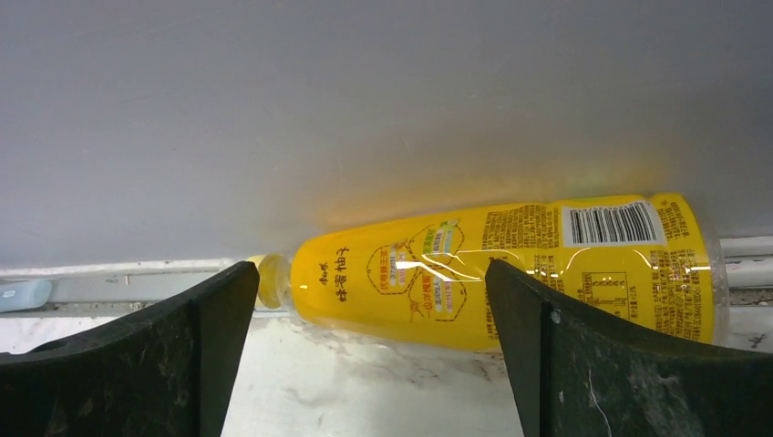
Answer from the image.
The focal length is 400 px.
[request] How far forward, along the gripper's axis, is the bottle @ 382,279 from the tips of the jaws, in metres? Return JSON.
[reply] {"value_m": 0.006}
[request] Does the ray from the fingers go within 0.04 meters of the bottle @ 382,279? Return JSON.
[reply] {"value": true}
